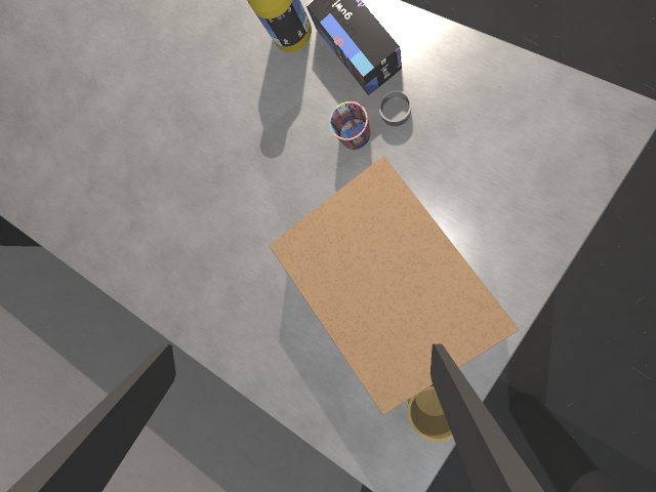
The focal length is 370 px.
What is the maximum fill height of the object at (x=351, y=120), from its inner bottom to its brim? 5 cm.
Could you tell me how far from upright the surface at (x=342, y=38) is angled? 90 deg.
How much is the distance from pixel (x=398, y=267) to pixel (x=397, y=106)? 22 cm.
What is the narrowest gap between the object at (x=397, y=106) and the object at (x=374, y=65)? 2 cm.
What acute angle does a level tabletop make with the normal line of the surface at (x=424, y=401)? 90 deg.
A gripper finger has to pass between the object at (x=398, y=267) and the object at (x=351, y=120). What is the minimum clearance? 4 cm.
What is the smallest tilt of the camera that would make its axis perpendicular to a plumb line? 76 deg.
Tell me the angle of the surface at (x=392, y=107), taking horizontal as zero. 1 deg.
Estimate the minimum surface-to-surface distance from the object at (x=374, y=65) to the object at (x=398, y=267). 10 cm.
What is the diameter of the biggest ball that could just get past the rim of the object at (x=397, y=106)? 4 cm.
